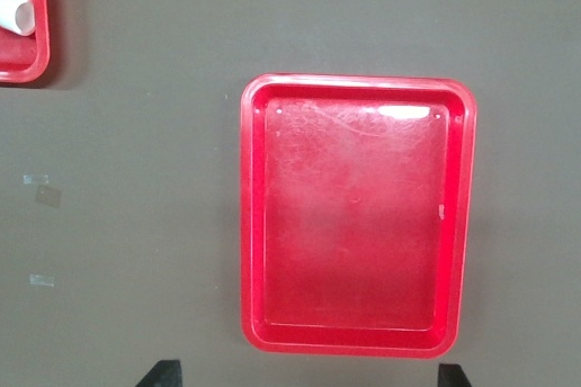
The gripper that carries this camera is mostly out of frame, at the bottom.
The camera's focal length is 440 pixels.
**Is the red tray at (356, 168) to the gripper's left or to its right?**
Right

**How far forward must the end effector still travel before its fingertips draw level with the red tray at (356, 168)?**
0.373 metres

